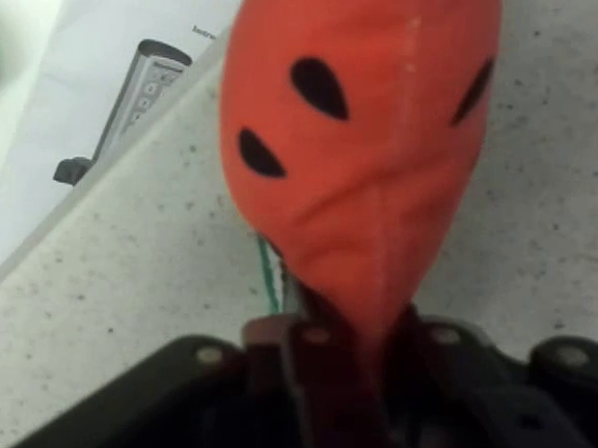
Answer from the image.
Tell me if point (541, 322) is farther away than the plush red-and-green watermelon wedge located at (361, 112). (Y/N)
Y.
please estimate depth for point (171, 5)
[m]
It's about 0.334 m away.
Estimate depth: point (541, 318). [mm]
233 mm from the camera.
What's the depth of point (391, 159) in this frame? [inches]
About 5.0 in from the camera.
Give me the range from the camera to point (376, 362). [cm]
14.2 cm, roughly.
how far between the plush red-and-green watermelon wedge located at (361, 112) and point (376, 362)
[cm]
That's roughly 4.7 cm.
